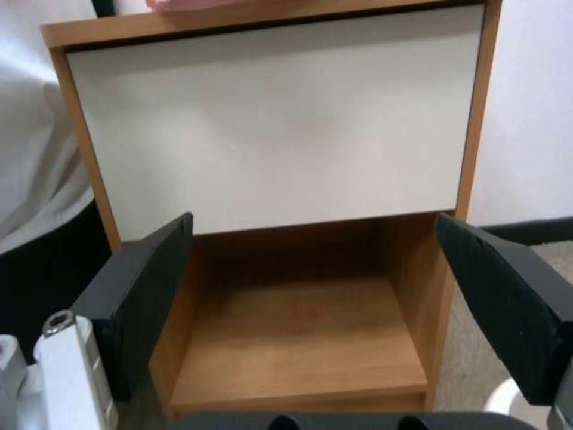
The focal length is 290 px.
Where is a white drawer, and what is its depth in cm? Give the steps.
Pixel: (325, 121)
Opposite edges: (93, 146), (469, 106)
Apparent size = √((469 − 93)² + (146 − 106)²) = 378 px
Physical size ≈ 35.6 cm
Depth = focal length × physical size ÷ apparent size = 290 × 35.6 ÷ 378 = 27.3 cm
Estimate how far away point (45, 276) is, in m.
0.31
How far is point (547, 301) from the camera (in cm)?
7.2
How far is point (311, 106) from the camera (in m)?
0.27
